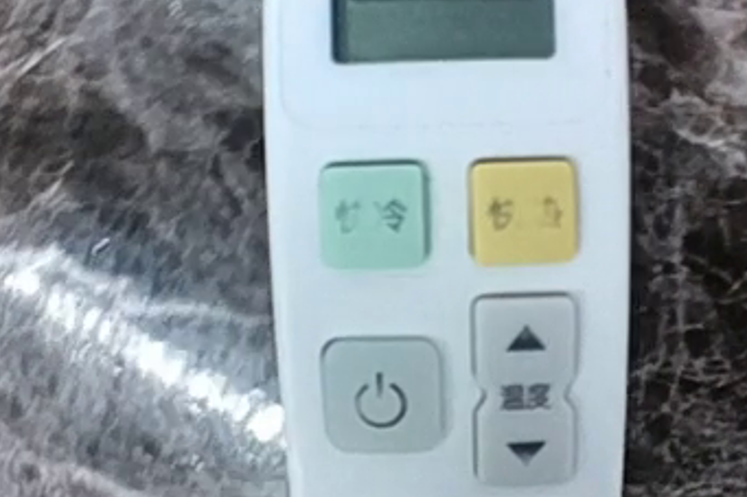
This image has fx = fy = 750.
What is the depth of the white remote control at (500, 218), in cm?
7.4
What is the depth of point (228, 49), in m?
0.092
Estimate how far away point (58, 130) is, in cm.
9.6
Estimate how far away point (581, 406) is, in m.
0.073
